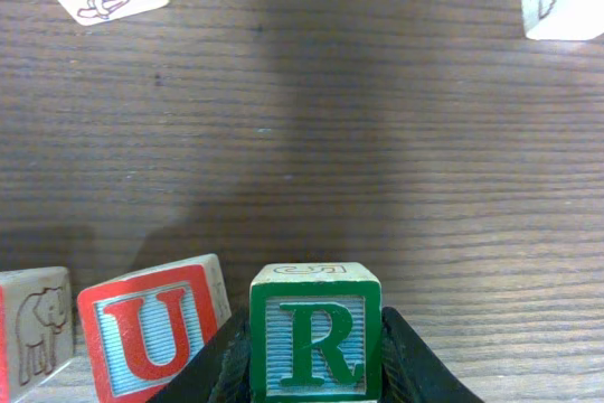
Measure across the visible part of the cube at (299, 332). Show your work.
Actual size ≈ 2.8 cm
Edge pixels: (251, 332), (380, 332)
Size in the image = 380 − 251 = 129 px
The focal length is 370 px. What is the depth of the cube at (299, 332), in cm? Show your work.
Distance = focal length × actual size ÷ size in the image = 370 × 2.8 ÷ 129 = 8.0 cm
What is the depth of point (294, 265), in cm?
10.4
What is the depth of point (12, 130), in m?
0.111
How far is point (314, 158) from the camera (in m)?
0.124
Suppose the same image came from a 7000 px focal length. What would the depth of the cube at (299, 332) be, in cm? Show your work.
Distance = focal length × actual size ÷ size in the image = 7000 × 2.8 ÷ 129 = 151.9 cm
